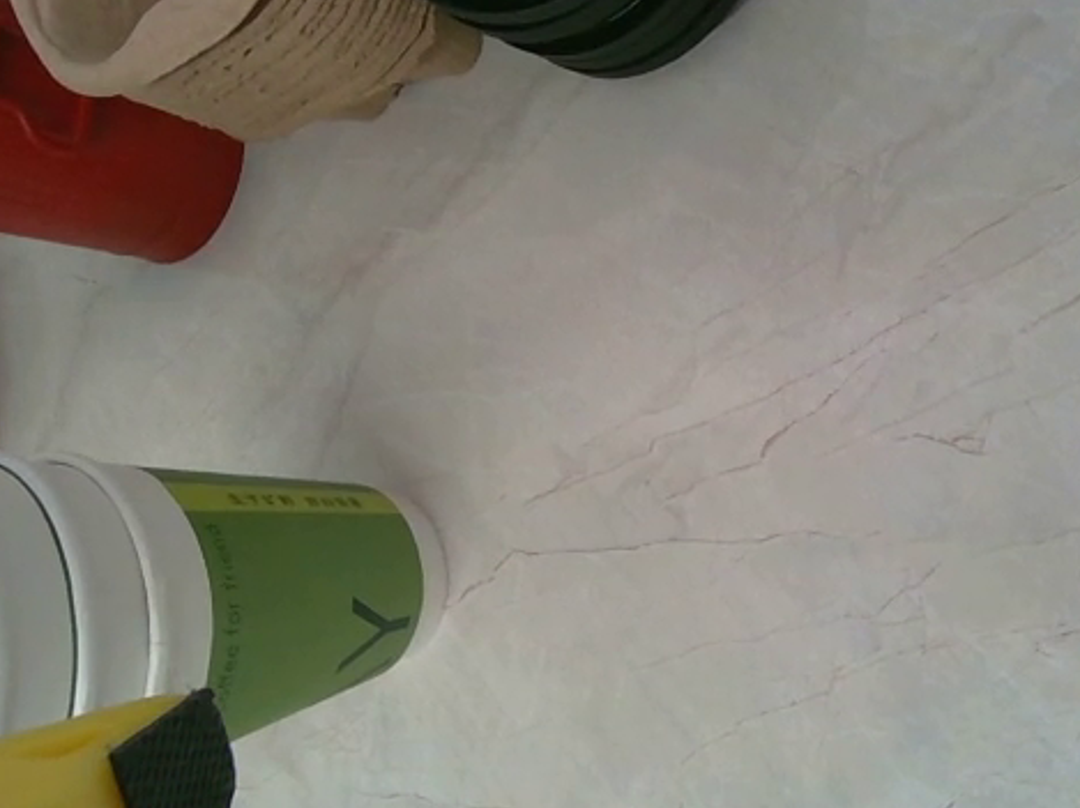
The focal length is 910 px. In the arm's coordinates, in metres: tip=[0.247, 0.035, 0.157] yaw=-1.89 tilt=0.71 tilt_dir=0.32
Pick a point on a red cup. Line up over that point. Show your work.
Red cup: pixel (40, 162)
Going straight down, the gripper lands at: (948, 584)
Gap right in the image ≈ -0.278 m
Gap up in the image ≈ 0.137 m
Image right, in the arm's axes = (cos(yaw), sin(yaw)) = (cos(-1.89), sin(-1.89)) = (-0.314, -0.949)
Image up, in the arm's axes = (-sin(yaw), cos(yaw)) = (0.949, -0.314)
Move = gap right × image right + gap up × image up = -0.278 × (-0.314, -0.949) + 0.137 × (0.949, -0.314) = (0.217, 0.221) m
Goal = tip + move = (0.247, 0.035) + (0.217, 0.221) = (0.464, 0.256) m
Distance to move = √(0.217² + 0.221²) = 0.310 m
Lined up already (within 0.02 m)? 0.310 ≥ 0.02, so no
